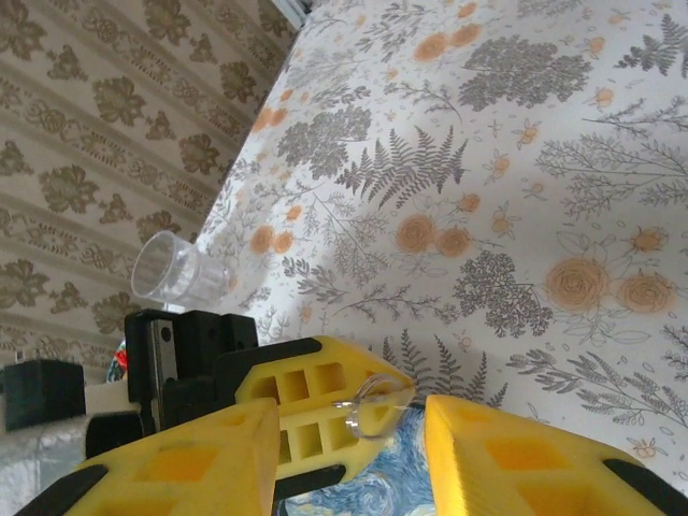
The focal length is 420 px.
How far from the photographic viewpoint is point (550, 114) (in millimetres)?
366

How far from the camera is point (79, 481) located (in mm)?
60

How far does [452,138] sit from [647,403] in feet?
0.91

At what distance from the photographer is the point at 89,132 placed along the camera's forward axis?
22.38 inches

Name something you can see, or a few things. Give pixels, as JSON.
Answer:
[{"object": "clear cup", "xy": [177, 270]}, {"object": "key ring", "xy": [371, 406]}]

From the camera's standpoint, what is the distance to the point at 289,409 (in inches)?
5.74

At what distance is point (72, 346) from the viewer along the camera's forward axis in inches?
23.94

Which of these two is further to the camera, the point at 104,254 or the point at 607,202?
the point at 104,254

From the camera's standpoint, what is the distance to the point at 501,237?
350 mm

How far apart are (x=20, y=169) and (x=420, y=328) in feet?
1.74

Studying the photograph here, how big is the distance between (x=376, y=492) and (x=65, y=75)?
1.992 feet

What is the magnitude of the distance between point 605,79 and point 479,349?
25.1cm

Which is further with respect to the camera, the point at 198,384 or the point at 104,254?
the point at 104,254

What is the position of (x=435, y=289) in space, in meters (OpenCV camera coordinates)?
(0.078, 0.028, 0.368)

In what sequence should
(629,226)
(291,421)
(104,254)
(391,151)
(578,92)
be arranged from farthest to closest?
1. (104,254)
2. (391,151)
3. (578,92)
4. (629,226)
5. (291,421)

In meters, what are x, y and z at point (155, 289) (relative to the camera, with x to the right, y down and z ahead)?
(-0.215, 0.036, 0.468)

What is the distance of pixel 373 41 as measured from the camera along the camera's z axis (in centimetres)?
55.5

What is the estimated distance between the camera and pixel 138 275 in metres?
0.50
